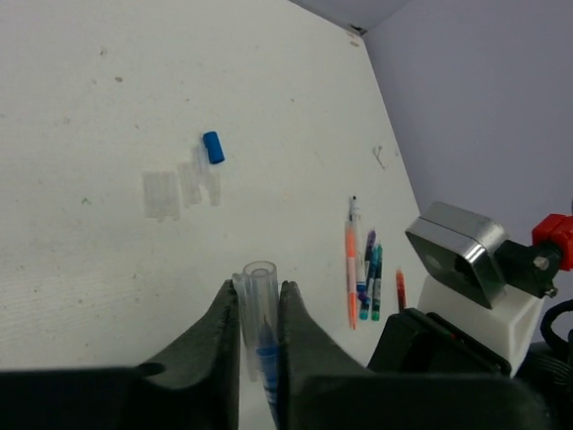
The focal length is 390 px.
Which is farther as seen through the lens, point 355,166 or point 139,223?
point 355,166

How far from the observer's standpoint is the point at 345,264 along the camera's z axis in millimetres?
507

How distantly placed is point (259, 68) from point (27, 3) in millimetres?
259

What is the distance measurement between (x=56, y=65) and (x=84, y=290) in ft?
0.61

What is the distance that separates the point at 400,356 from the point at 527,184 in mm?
581

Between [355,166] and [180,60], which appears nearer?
[180,60]

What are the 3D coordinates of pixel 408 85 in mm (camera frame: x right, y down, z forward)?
(242, -257, 767)

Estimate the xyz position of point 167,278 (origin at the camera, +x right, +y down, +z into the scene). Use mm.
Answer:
(-101, 54, 328)

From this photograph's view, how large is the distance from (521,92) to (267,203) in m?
0.49

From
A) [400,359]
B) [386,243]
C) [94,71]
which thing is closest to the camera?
[400,359]

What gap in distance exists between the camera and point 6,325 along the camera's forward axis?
242mm

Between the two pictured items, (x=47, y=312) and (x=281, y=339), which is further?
(x=47, y=312)

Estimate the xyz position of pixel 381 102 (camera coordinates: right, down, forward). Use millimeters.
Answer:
(182, -215, 740)

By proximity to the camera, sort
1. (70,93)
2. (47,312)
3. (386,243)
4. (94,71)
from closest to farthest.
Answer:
(47,312), (70,93), (94,71), (386,243)

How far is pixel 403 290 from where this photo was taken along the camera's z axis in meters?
0.58

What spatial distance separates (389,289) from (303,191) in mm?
202

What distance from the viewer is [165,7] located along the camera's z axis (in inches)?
16.68

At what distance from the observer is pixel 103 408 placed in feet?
0.10

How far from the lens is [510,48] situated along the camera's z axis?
644mm

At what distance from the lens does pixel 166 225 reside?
13.52 inches

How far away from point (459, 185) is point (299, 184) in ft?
1.24

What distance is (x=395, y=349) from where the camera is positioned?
0.623 ft

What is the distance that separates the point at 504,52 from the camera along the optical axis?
2.131ft
